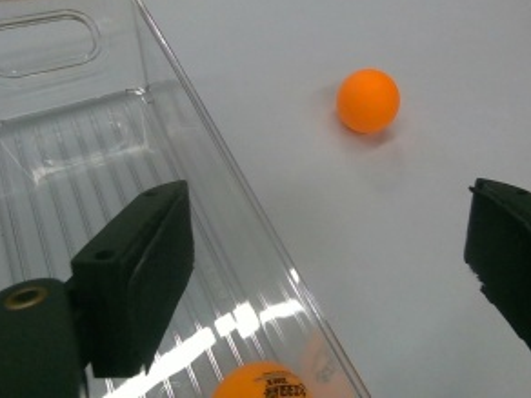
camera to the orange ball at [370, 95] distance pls Approx. 9.3 inches.
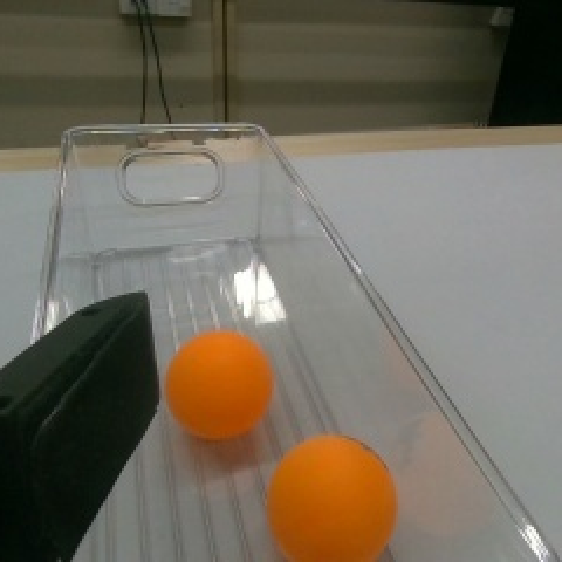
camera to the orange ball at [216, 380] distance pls Approx. 7.0 inches.
